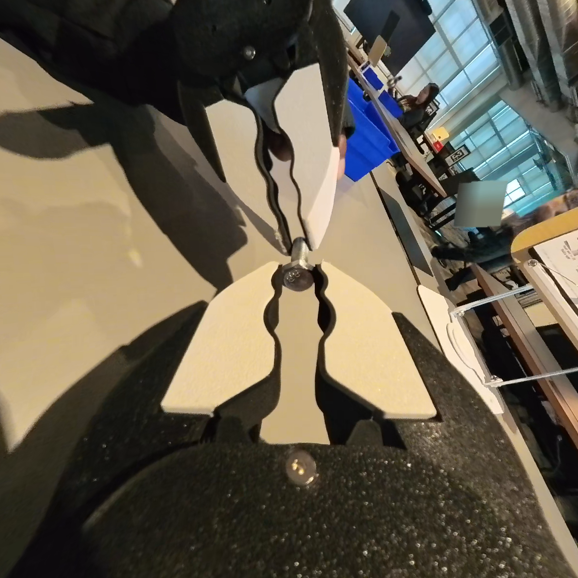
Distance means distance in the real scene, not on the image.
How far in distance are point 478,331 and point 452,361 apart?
2841mm

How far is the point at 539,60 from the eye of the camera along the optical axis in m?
4.43

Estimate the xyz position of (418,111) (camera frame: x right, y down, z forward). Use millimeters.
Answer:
(1996, -2742, 3930)

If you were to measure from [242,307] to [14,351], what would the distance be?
0.380 feet

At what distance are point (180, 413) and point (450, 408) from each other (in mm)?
63

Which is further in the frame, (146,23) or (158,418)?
(146,23)

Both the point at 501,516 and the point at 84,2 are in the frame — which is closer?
the point at 501,516

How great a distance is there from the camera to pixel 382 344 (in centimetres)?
7.8

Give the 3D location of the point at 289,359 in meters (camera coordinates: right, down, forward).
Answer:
(0.001, 0.058, 0.223)

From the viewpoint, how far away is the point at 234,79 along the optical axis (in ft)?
0.46

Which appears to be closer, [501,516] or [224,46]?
[501,516]

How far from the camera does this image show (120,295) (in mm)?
165

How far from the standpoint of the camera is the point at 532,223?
212.5cm

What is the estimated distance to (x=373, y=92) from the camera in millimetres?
2900

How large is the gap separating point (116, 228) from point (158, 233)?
0.087 ft

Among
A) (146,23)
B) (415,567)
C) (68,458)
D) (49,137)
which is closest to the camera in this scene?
(415,567)

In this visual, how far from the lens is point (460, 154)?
11.599 feet

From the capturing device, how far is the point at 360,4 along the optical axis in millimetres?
3953

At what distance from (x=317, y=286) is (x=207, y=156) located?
0.10 metres

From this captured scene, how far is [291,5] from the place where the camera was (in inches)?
4.79

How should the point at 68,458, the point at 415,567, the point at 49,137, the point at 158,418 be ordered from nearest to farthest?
the point at 415,567
the point at 158,418
the point at 68,458
the point at 49,137

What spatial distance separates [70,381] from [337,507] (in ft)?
0.47

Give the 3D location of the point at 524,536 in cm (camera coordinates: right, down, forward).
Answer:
(3.9, 4.1, 4.4)
